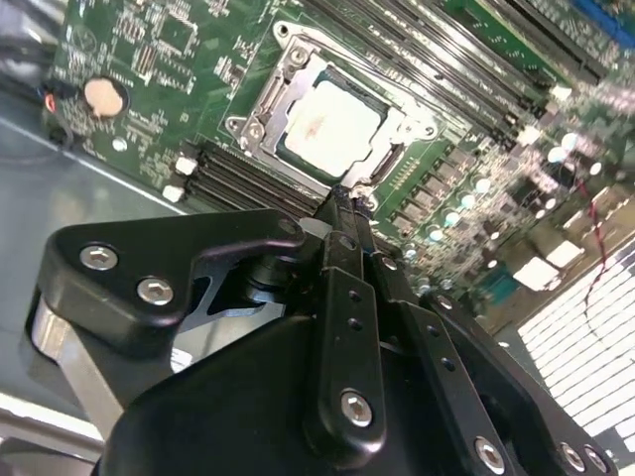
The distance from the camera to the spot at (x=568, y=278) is 23.1 cm.
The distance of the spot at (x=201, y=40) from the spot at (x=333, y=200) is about 11.8 cm.
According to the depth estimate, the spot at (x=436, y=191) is 23.3 cm from the camera.
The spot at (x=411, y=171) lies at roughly 23.2 cm from the camera.
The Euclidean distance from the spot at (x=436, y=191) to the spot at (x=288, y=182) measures 8.8 cm.
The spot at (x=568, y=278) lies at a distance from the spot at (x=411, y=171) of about 11.3 cm.
